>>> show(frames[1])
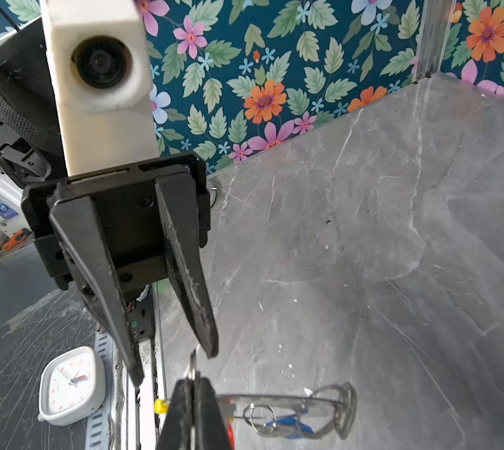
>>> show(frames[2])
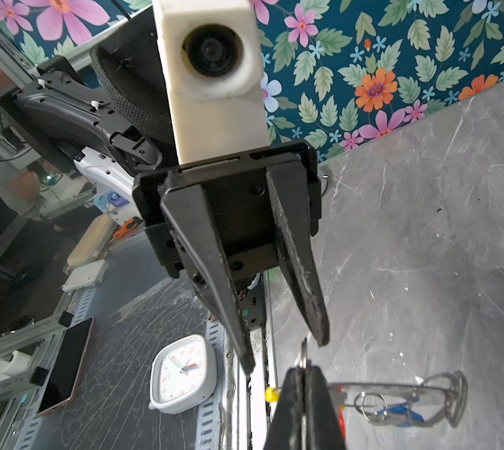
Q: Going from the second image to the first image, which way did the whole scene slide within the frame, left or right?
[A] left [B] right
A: [A]
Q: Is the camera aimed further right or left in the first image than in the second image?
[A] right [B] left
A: [A]
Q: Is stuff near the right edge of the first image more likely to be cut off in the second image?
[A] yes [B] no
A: [A]
